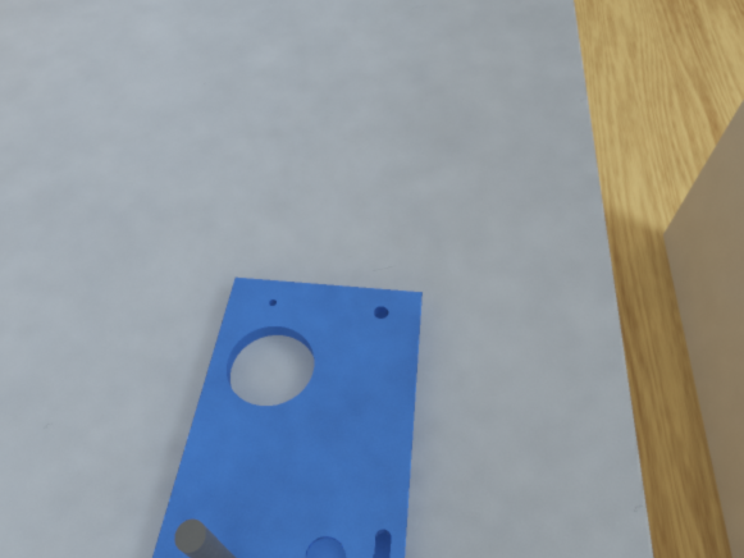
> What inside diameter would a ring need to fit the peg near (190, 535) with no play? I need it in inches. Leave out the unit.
0.4
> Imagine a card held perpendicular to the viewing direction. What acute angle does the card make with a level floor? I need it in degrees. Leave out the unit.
35
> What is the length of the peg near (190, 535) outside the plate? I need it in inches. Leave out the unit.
2.6
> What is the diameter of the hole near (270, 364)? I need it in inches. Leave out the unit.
1.8
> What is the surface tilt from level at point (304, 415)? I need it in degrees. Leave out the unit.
0
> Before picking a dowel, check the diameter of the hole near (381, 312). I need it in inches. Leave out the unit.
0.3
